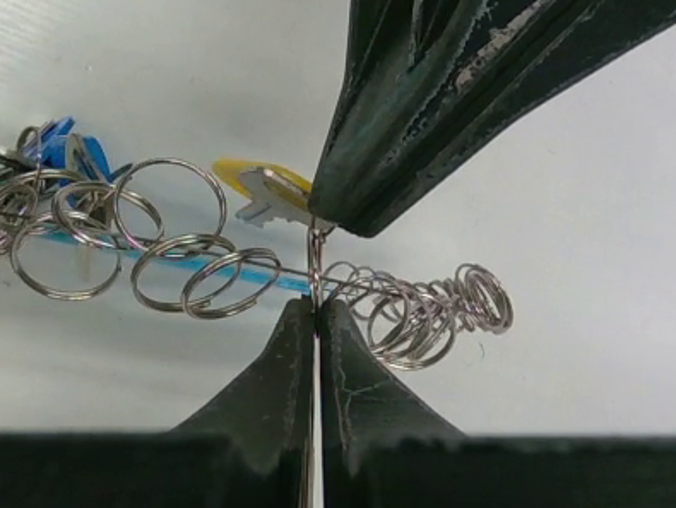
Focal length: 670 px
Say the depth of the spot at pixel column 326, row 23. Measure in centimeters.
29 cm
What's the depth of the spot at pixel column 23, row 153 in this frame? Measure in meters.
0.22 m
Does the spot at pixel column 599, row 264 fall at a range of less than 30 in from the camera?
yes
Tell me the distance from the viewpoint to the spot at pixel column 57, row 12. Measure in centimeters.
23 cm
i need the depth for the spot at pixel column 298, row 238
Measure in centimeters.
29 cm
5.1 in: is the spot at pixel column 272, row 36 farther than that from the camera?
yes
